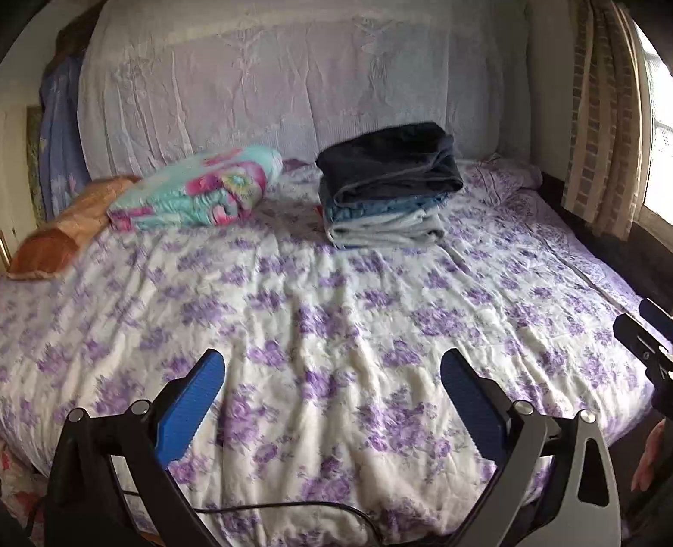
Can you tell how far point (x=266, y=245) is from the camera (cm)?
Roughly 48.5 centimetres

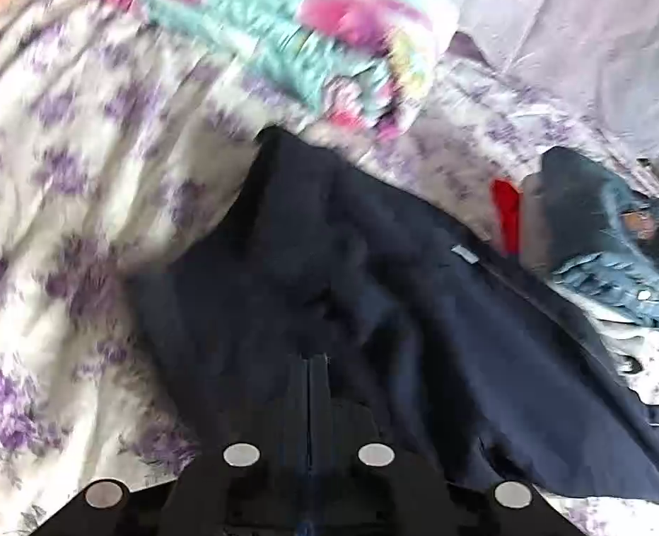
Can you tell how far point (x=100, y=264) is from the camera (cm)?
Roughly 23.9 centimetres

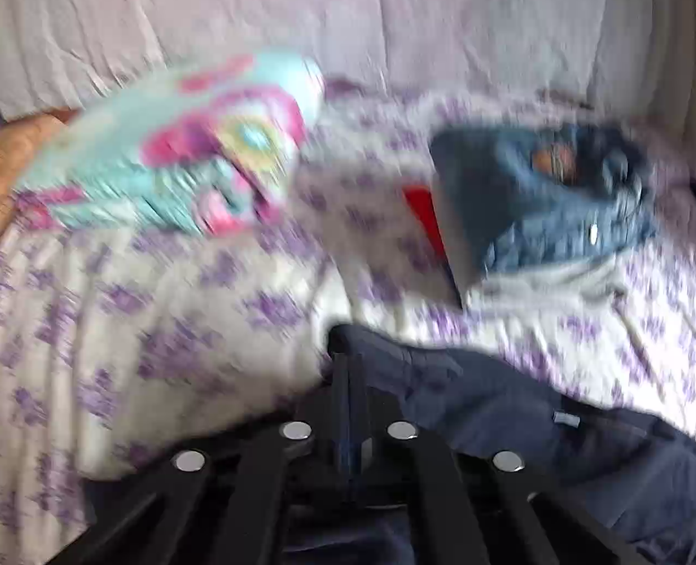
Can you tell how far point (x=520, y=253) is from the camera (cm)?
Roughly 24.7 centimetres

